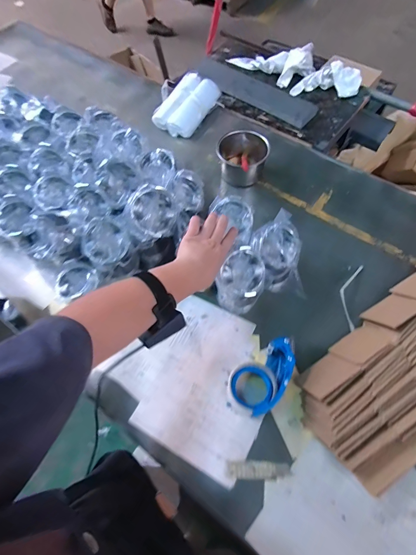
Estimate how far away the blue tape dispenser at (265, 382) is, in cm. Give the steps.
Edge pixels: (230, 396), (293, 347)
Real size ≈ 14.6 cm
Size in the image = sqrt((293 - 230)^2 + (396 - 347)^2) = 80 px
Focal length ≈ 300 px
Depth = focal length * real size / size in the image = 300 * 14.6 / 80 = 54.8 cm
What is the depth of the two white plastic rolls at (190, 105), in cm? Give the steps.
Edge pixels: (209, 79), (168, 133)
Real size ≈ 21.0 cm
Size in the image = sqrt((209 - 168)^2 + (133 - 79)^2) = 68 px
Depth = focal length * real size / size in the image = 300 * 21.0 / 68 = 92.6 cm
